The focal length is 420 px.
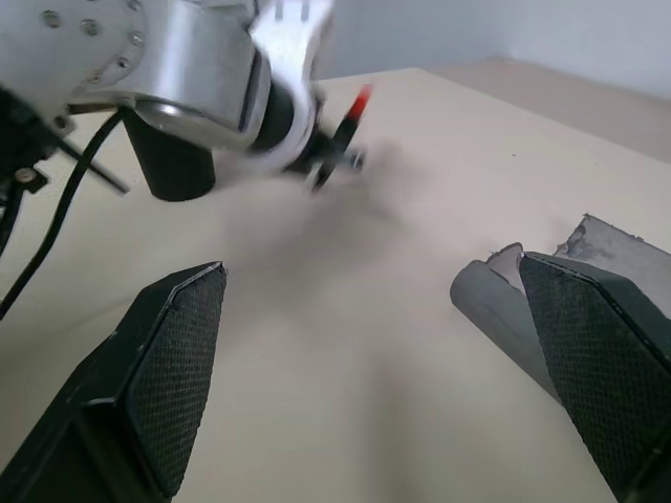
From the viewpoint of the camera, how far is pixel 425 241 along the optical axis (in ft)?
0.987

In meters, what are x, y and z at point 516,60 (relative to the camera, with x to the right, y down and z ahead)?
(0.343, -0.350, 0.748)

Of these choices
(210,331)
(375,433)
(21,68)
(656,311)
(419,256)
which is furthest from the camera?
(419,256)

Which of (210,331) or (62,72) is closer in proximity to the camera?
(210,331)

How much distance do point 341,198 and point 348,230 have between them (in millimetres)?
47

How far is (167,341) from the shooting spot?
6.8 centimetres

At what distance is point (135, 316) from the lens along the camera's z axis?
0.068m

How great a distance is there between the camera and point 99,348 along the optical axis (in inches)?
2.51

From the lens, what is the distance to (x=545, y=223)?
313 mm

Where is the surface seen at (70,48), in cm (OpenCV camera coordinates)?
(-9.5, -7.4, 14.9)

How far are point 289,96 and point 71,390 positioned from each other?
0.203 meters

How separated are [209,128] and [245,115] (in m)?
0.020

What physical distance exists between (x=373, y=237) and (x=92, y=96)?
19.8 centimetres

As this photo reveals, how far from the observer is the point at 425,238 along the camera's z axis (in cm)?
30.3

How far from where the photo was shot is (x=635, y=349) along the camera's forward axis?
0.204ft

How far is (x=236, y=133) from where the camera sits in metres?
0.198

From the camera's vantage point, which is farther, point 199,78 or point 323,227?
point 323,227

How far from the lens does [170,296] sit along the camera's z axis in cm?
7.2

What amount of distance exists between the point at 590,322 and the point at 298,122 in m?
0.193

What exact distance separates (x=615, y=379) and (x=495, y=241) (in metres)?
0.244

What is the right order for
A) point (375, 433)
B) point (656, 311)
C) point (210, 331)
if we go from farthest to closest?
point (375, 433), point (210, 331), point (656, 311)

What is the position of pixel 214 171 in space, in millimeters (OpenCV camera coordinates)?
(-112, -78, 402)
